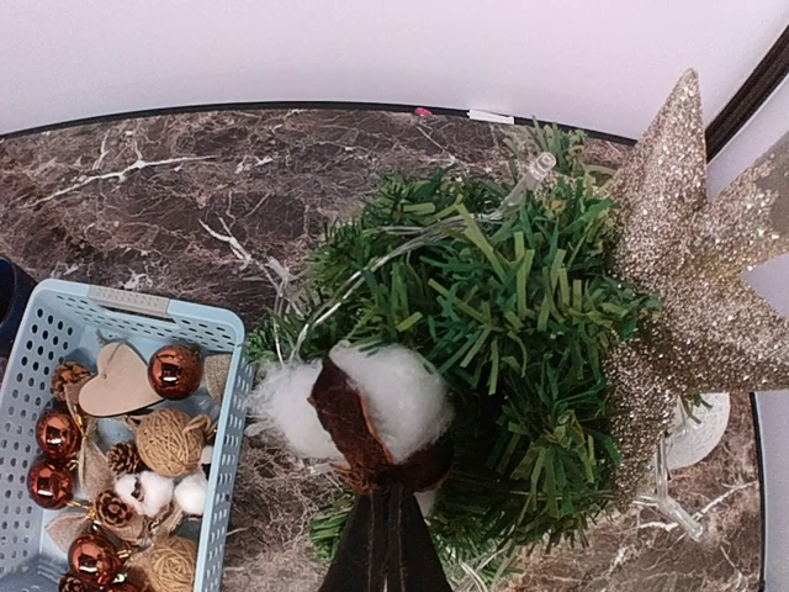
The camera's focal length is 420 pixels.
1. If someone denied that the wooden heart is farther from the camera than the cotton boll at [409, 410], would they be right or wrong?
wrong
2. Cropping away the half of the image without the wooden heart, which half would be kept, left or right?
left
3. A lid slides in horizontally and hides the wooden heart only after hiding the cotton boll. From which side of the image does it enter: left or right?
right
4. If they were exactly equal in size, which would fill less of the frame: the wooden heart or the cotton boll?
the wooden heart
